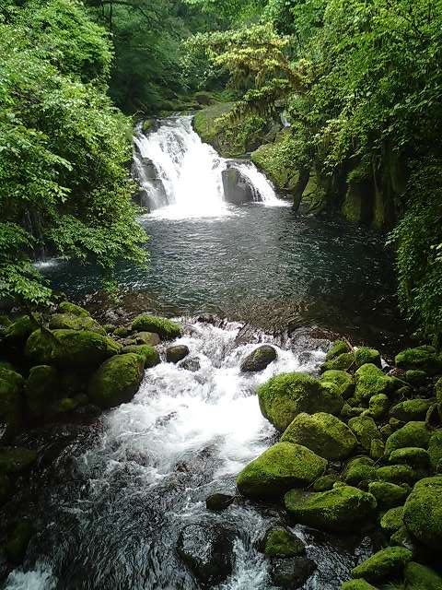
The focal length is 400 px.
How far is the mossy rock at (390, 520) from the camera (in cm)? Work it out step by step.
Edge pixels: (391, 508), (391, 535)
Real size ~ 30.3 cm
Size in pixels = 535 - 508 = 27 px
Depth = focal length * real size / size in pixels = 400 * 30.3 / 27 = 448.9 cm
